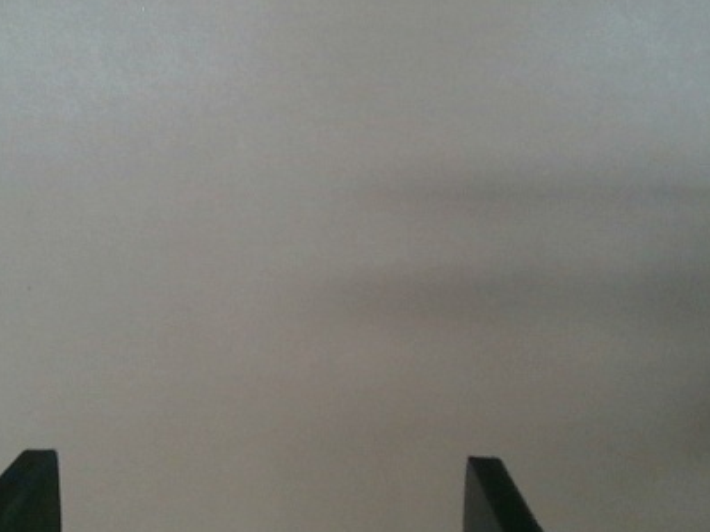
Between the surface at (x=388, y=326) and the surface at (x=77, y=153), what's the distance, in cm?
Looks like 30.5 cm.
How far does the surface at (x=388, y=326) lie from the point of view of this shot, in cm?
It's 61.3 cm away.
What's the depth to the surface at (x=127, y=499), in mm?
The surface at (x=127, y=499) sits about 628 mm away.
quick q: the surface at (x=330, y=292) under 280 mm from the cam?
no
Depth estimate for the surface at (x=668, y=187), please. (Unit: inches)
The camera is 24.0 in from the surface at (x=668, y=187).
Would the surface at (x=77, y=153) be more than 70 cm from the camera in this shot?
no
